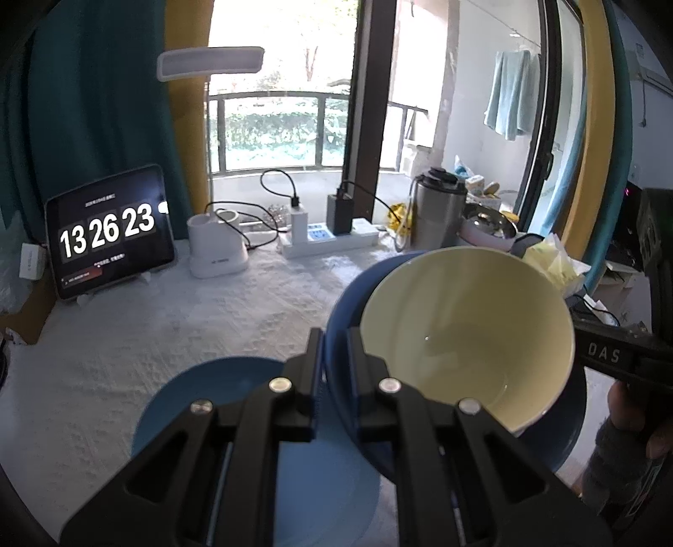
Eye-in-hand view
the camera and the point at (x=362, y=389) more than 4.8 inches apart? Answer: No.
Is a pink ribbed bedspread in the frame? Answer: No.
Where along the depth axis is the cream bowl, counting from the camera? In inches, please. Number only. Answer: 6.3
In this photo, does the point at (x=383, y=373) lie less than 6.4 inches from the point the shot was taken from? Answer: Yes.
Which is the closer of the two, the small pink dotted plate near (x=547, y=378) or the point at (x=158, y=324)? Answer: No small pink dotted plate in this image.
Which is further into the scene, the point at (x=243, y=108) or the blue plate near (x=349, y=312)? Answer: point at (x=243, y=108)
